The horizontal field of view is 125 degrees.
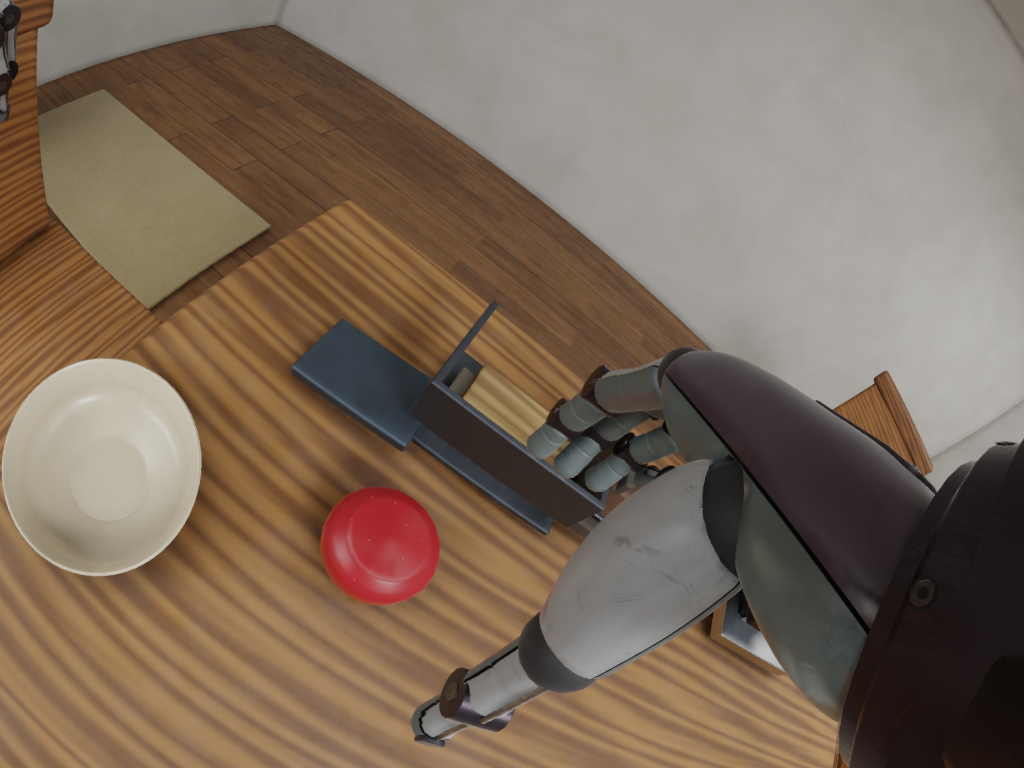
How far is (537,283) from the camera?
6.655ft

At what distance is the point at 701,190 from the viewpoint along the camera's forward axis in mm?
2127

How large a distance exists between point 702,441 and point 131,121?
86.43 inches

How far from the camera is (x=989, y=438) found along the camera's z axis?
200.3cm

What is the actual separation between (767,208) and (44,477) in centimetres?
264.9

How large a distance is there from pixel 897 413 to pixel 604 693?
165.2 centimetres

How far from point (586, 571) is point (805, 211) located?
2.56 meters

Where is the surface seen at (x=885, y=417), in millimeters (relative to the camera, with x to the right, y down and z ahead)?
(1427, 128, 1395)

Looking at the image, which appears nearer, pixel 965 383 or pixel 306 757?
pixel 306 757

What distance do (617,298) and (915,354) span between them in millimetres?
1937

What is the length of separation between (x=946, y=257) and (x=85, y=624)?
10.455 feet

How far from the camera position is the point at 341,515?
33.8cm

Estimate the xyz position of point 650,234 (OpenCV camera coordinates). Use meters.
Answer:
(0.752, -0.812, 2.389)

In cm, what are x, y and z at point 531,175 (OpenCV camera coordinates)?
(10.7, -114.9, 241.4)

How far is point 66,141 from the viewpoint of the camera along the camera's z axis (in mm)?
1012

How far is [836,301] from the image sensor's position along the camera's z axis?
2168 mm

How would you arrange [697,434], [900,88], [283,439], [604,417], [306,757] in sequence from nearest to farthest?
[697,434] → [604,417] → [306,757] → [283,439] → [900,88]

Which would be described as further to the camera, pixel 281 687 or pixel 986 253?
pixel 986 253

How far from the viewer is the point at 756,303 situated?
238.8cm

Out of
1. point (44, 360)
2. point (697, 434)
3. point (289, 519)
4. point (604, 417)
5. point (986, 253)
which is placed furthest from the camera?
point (986, 253)

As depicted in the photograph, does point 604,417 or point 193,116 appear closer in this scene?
point 604,417

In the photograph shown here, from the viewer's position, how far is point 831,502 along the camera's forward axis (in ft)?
0.18

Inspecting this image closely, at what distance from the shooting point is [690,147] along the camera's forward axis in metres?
2.01
